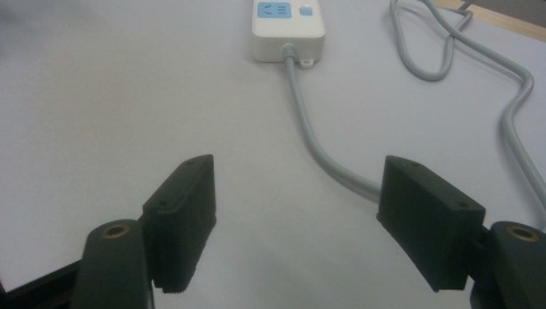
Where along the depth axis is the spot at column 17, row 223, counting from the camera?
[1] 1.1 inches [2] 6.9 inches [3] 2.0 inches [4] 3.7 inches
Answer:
2
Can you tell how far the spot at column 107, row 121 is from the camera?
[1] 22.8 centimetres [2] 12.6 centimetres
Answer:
1
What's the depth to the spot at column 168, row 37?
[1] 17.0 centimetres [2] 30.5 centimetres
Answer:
2
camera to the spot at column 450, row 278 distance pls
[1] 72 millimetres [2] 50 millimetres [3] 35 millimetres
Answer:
1
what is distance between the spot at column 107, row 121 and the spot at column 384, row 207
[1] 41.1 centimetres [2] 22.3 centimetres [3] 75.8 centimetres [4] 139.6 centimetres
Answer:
2
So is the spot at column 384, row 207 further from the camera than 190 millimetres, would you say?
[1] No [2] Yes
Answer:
1
